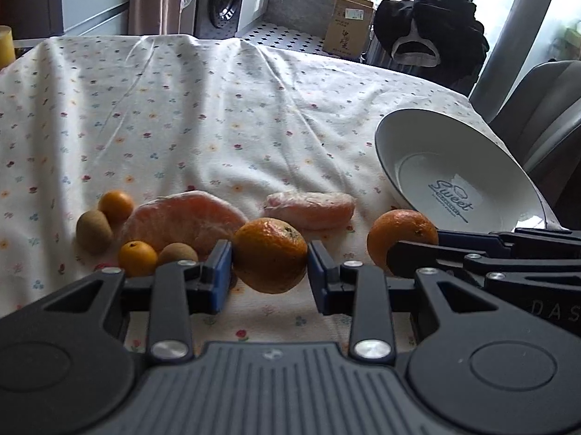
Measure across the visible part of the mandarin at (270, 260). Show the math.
Real size ~ 3.4 cm
Edge pixels: (270, 218), (270, 294)
Apparent size = 294 - 218 = 76 px
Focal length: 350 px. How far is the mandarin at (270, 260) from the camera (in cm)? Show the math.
Distance from the camera = focal length * real size / apparent size = 350 * 3.4 / 76 = 15.7 cm
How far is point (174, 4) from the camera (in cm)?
118.3
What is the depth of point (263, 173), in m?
0.30
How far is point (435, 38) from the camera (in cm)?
107.1
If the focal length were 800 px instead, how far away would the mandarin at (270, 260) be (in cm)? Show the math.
Distance from the camera = focal length * real size / apparent size = 800 * 3.4 / 76 = 35.8 cm
